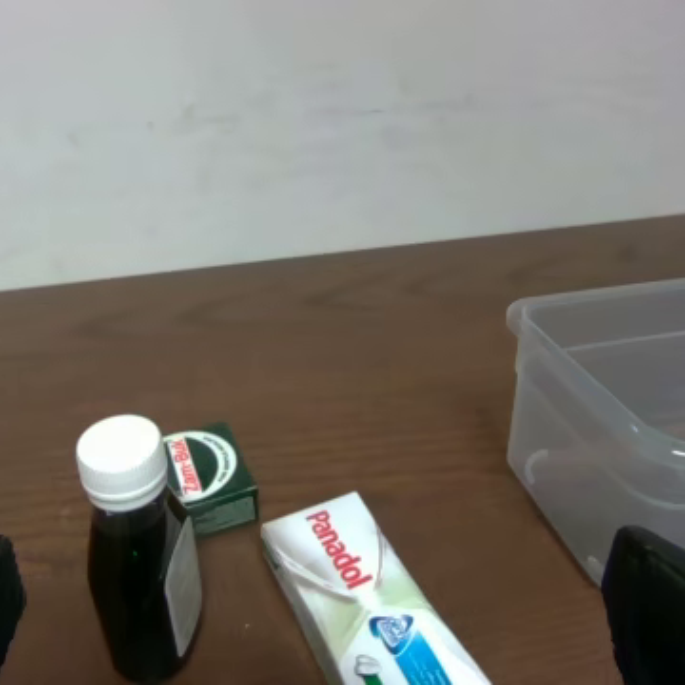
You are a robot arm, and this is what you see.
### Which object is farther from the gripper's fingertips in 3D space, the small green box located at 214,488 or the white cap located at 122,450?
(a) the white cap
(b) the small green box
b

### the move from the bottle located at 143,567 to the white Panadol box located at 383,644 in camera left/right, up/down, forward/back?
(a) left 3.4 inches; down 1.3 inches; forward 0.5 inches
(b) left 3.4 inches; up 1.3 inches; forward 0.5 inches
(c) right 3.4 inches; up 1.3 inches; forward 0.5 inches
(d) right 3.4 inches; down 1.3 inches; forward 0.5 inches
d

